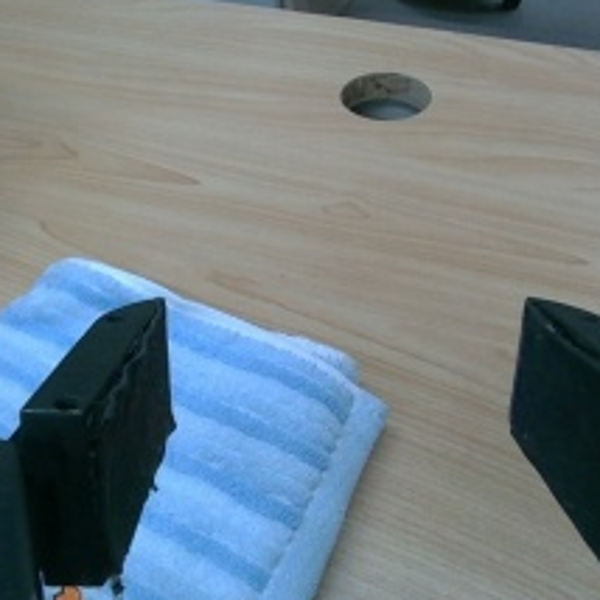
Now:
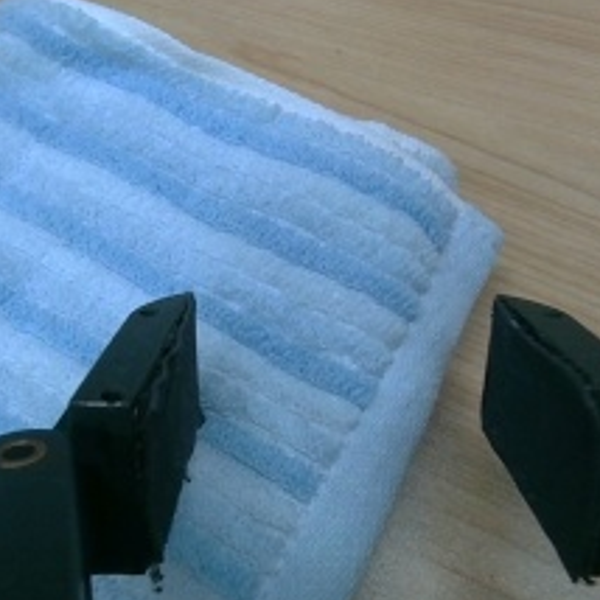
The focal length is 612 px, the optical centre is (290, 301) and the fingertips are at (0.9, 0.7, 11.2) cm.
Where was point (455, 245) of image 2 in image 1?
[353, 418]
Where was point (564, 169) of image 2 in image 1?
[434, 354]
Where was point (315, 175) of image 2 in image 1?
[261, 377]
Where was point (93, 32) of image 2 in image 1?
[118, 290]
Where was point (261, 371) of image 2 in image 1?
[231, 507]
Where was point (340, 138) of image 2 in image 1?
[277, 353]
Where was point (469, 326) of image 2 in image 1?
[366, 469]
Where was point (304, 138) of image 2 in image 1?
[254, 353]
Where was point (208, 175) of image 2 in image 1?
[194, 379]
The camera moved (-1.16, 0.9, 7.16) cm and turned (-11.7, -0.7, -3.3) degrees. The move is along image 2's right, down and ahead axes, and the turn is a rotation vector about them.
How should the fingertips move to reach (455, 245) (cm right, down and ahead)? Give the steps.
Same point in image 1: (353, 418)
Lens distortion: small
Corrected for the turn = (353, 418) rotated by (11.7, 0.7, 3.3) degrees = (356, 295)
Parallax in x = 356 − 455 = -99 px
Pixels from centre = 356 − 290 = 66 px
Depth = (focal length × move right − pixels from centre × move ahead) ÷ parallax = (612 × (-1.16) − 66 × 7.16) ÷ (-99) = (-709.92 − 472.56) ÷ (-99) = -1182.48 ÷ (-99) = 11.9 cm
Right of the camera = (x − centre x) × depth ÷ focal length = (455 − 290) × 11.9 ÷ 612 = 3.2 cm
Down from the camera = (y − centre y) × depth ÷ focal length = (245 − 301) × 11.9 ÷ 612 = -1.1 cm
Offset = (right, down, depth) − fingertips = (3.2, -1.1, 11.9) − (0.9, 0.7, 11.2) = (2.3, -1.8, 0.7) cm
Would the fingertips close on that exact spot? maybe
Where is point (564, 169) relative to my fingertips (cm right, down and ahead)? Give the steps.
Same point in image 1: (434, 354)
Lens distortion: small
Corrected for the turn = (434, 354) rotated by (11.7, 0.7, 3.3) degrees = (443, 237)
Parallax in x = 443 − 564 = -121 px
Pixels from centre = 443 − 290 = 153 px
Depth = (focal length × move right − pixels from centre × move ahead) ÷ parallax = (612 × (-1.16) − 153 × 7.16) ÷ (-121) = (-709.92 − 1095.48) ÷ (-121) = -1805.4 ÷ (-121) = 14.9 cm
Right of the camera = (x − centre x) × depth ÷ focal length = (564 − 290) × 14.9 ÷ 612 = 6.7 cm
Down from the camera = (y − centre y) × depth ÷ focal length = (169 − 301) × 14.9 ÷ 612 = -3.2 cm
Offset = (right, down, depth) − fingertips = (6.7, -3.2, 14.9) − (0.9, 0.7, 11.2) = (5.8, -3.9, 3.7) cm
Would the fingertips close on that exact spot? no
